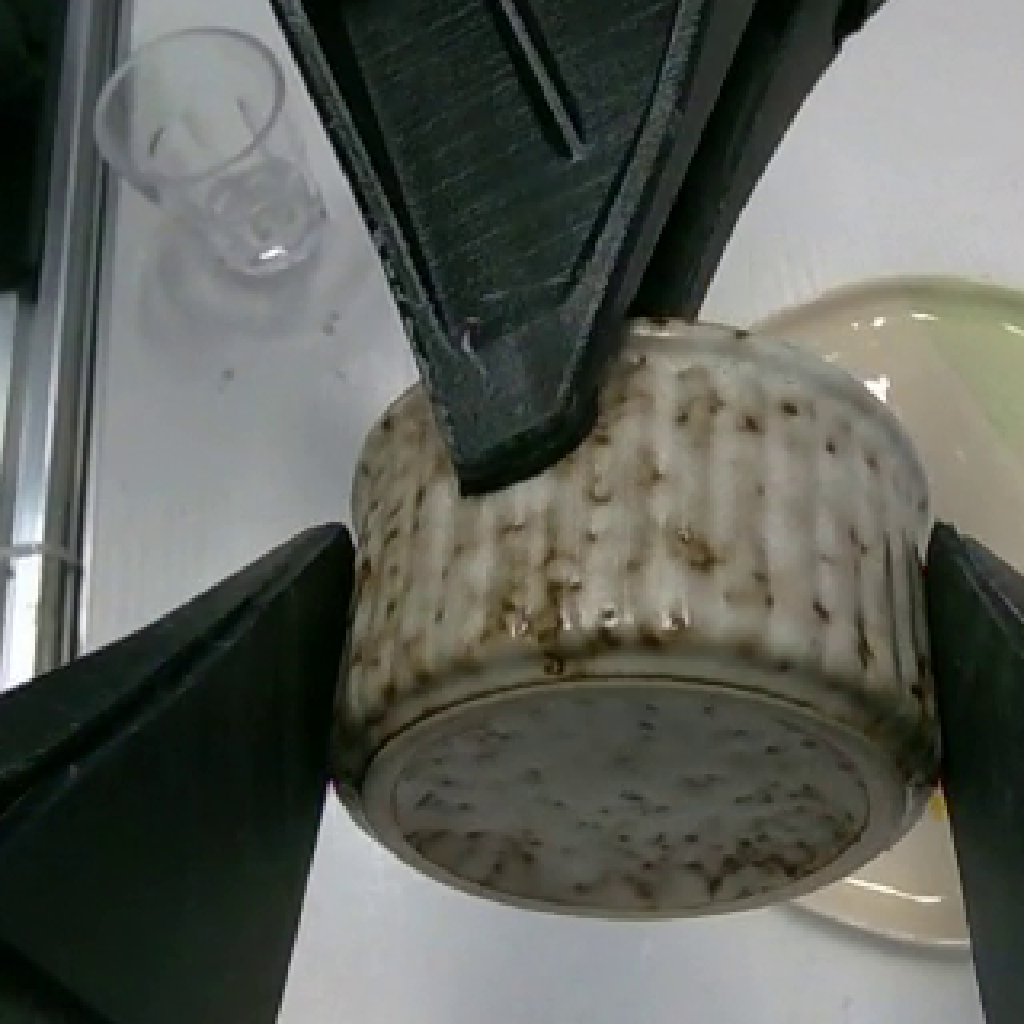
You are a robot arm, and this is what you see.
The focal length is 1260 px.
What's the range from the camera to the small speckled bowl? 4.5 in
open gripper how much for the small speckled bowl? 2.3 in
